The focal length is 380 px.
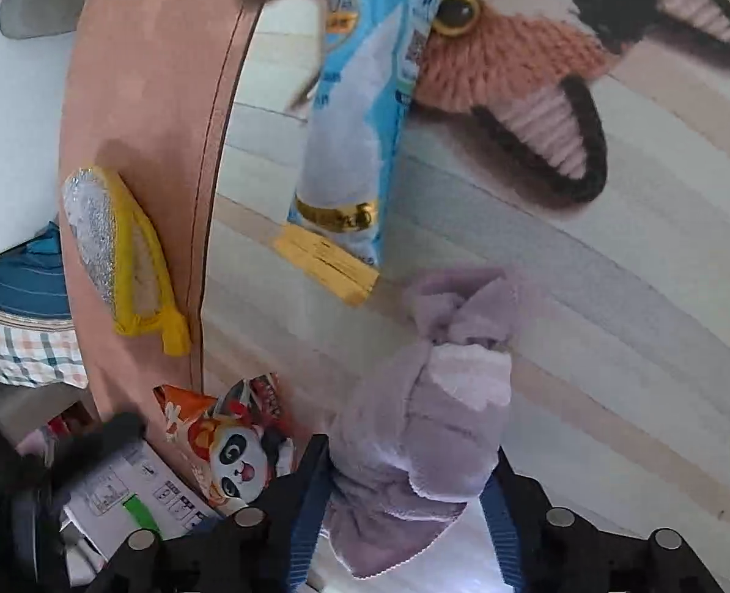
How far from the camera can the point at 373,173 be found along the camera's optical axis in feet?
0.335

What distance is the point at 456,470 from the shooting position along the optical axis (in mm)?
83

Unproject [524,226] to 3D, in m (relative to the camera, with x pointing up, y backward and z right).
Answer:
(0.021, -0.099, 0.044)

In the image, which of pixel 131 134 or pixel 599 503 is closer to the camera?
pixel 599 503

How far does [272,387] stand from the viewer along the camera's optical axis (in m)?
0.173

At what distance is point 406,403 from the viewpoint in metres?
0.090

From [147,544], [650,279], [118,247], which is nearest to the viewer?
[147,544]

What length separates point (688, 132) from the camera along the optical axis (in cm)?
6.5

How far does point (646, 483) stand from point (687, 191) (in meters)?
0.104

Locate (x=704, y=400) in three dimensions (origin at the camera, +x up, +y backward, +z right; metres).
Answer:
(-0.029, -0.081, 0.108)

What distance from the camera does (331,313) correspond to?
14.4 cm

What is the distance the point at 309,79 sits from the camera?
117mm

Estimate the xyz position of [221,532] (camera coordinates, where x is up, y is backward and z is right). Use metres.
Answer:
(-0.051, -0.068, -0.034)

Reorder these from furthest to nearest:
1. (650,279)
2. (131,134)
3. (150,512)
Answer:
(150,512) > (131,134) > (650,279)

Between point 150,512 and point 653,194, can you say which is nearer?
point 653,194

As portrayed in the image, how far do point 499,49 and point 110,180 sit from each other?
0.180 meters

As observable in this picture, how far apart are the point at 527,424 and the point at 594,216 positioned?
2.90 inches

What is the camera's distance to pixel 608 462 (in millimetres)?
104

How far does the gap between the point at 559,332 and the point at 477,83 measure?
7.8cm

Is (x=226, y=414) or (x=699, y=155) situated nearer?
(x=699, y=155)

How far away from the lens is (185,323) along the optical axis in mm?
185

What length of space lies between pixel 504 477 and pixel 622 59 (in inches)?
4.72

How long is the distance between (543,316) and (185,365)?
0.202 meters
